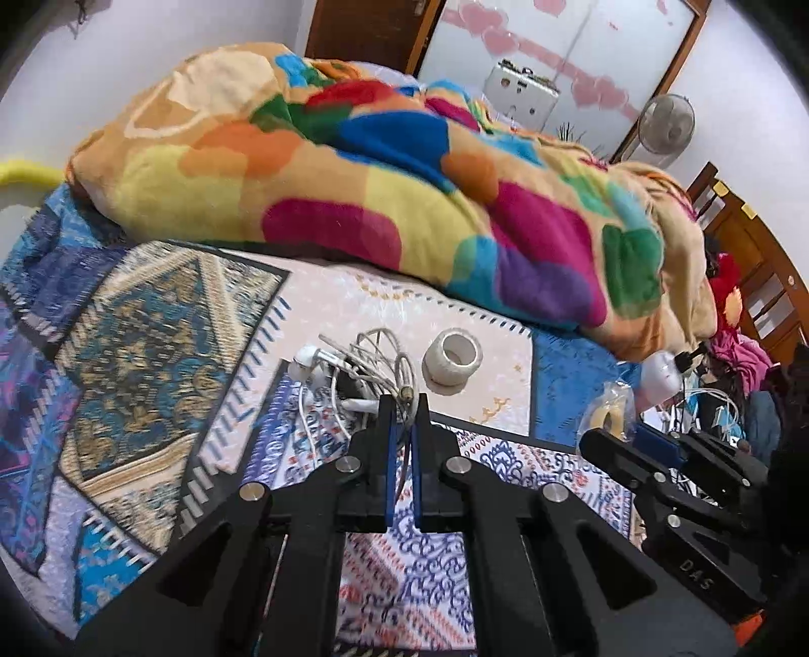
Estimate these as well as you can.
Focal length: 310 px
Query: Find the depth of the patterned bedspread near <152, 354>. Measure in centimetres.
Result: approx. 17.4 cm
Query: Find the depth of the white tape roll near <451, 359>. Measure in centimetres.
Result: approx. 22.0 cm
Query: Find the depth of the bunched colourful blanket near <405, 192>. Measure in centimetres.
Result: approx. 28.8 cm
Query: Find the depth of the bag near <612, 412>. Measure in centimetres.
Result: approx. 13.4 cm
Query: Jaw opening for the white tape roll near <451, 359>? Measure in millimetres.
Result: approx. 43 mm
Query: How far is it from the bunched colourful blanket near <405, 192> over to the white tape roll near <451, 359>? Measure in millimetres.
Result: approx. 173 mm
